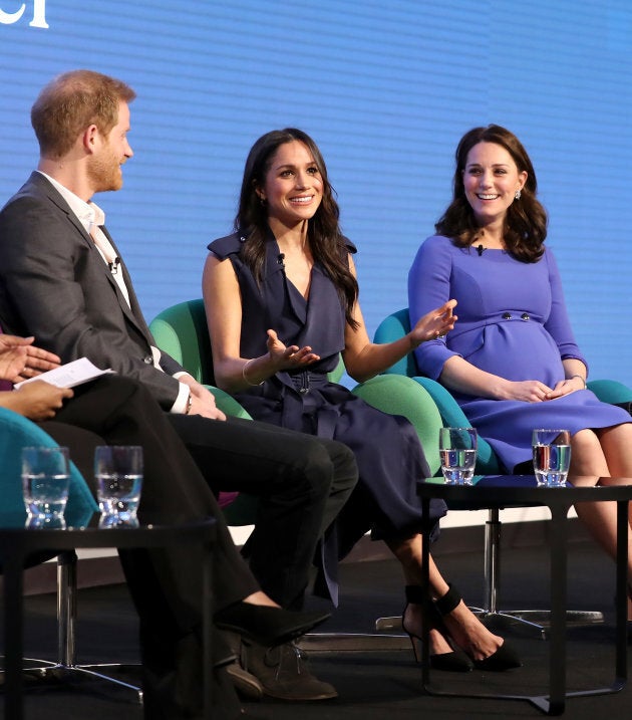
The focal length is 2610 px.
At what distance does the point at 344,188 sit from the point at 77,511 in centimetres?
568

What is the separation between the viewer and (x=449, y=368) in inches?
304

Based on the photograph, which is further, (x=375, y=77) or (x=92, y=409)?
(x=375, y=77)

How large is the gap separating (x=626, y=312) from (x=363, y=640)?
19.9 ft

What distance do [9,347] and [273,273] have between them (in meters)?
1.78

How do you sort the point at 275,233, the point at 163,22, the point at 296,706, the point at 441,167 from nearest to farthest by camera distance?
the point at 296,706 < the point at 275,233 < the point at 163,22 < the point at 441,167

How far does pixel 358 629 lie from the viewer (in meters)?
7.41

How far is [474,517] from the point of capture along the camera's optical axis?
10930 millimetres

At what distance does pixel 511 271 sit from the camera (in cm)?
818

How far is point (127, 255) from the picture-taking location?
9023 millimetres

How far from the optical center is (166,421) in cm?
484

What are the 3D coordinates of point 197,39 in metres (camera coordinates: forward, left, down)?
(9.30, 0.42, -1.14)

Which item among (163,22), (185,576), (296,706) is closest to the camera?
(185,576)

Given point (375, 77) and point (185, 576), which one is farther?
point (375, 77)

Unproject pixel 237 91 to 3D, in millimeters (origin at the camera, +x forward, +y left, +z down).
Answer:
(9555, 288, -981)

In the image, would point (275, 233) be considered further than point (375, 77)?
No

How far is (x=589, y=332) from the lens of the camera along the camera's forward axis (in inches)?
478

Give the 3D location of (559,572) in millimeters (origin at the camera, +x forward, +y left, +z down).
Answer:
(5168, -482, 421)

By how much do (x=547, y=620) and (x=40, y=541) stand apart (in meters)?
4.13

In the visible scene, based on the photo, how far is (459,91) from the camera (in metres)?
11.1

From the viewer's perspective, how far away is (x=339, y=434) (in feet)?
21.1

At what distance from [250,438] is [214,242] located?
1.74 metres

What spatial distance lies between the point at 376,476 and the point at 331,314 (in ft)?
3.09
